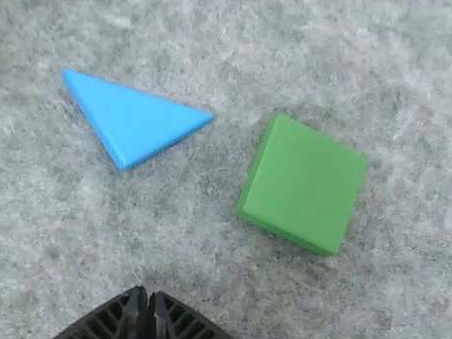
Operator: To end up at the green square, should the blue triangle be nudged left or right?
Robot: right
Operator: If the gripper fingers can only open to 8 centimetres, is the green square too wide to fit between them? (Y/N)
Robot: N
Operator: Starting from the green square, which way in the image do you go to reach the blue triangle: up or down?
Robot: up
